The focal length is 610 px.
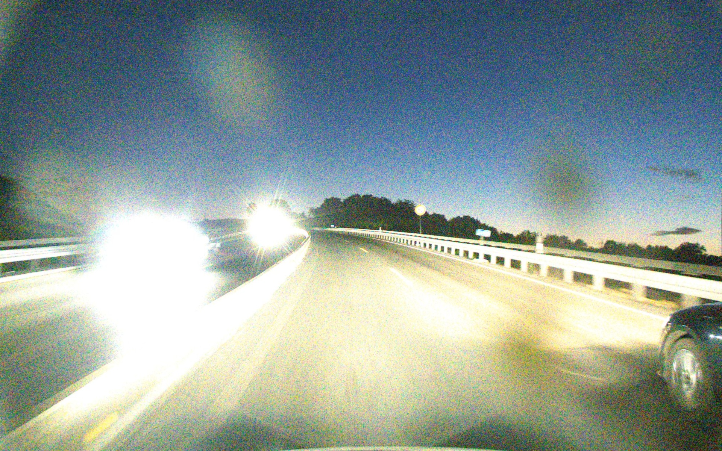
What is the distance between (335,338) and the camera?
812 centimetres

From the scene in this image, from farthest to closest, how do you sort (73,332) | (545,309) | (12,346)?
(545,309) > (73,332) > (12,346)

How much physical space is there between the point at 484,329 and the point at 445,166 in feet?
120

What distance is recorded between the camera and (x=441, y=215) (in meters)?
45.1

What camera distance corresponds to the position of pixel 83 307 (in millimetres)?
10832

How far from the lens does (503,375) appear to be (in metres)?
6.24

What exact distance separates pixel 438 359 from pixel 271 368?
6.18 ft

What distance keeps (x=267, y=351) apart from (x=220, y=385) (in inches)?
60.4

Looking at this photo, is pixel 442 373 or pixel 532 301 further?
pixel 532 301

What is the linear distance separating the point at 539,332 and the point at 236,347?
4387 millimetres

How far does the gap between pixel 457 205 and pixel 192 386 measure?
1580 inches

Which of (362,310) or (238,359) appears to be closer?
(238,359)

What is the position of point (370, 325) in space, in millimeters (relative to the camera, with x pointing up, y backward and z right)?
(-1473, -9026, 61)

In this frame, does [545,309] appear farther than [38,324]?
Yes

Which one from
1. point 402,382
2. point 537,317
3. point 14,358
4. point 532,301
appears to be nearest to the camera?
point 402,382

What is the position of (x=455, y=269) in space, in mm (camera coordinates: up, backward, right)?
(-1540, -20753, 3020)

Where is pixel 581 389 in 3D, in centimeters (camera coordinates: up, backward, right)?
(-150, -570, 202)

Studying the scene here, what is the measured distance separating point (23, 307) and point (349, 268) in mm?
11472

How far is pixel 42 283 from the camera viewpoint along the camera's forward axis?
14849 mm

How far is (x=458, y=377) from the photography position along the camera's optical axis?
6.11 m

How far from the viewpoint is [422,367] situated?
647 centimetres

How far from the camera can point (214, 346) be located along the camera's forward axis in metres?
7.07

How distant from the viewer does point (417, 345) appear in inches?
304
